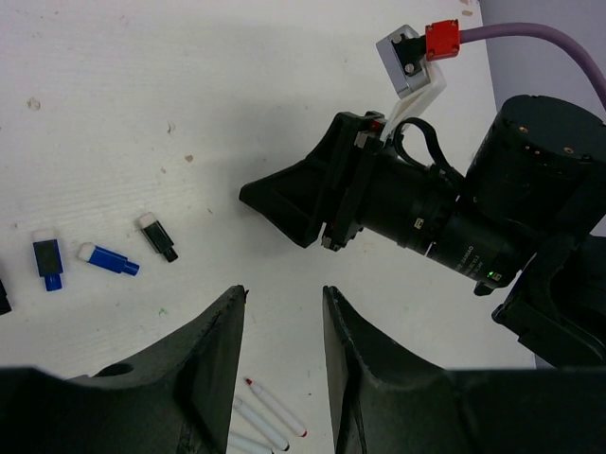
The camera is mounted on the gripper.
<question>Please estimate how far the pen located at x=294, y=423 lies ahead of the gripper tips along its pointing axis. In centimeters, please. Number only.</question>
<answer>1.6</answer>
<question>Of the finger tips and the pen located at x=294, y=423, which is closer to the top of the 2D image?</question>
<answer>the finger tips</answer>
